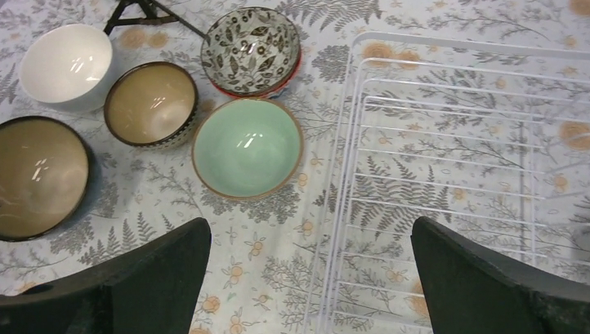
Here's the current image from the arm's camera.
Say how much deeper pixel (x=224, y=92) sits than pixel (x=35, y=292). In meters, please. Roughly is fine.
0.34 m

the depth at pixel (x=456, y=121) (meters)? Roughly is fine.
0.43 m

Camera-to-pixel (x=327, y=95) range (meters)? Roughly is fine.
0.46 m

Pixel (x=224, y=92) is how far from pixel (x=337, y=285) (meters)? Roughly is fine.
0.25 m

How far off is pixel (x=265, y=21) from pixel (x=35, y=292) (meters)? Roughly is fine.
0.42 m

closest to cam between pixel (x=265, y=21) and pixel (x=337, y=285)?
pixel (x=337, y=285)

